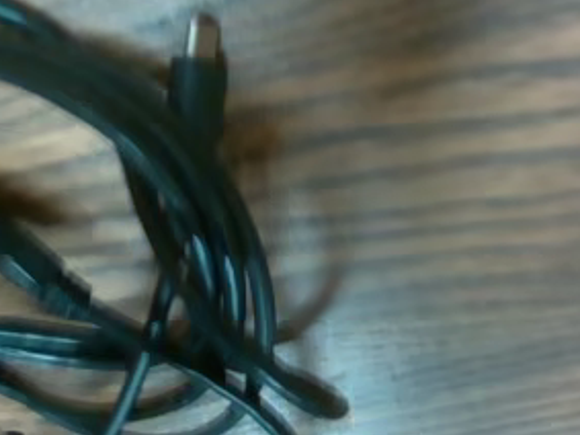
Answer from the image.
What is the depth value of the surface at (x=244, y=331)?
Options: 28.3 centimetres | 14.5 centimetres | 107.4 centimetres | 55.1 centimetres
14.5 centimetres
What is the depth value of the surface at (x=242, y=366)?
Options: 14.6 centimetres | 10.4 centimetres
14.6 centimetres
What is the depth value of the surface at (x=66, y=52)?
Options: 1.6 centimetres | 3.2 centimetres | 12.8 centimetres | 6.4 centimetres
12.8 centimetres
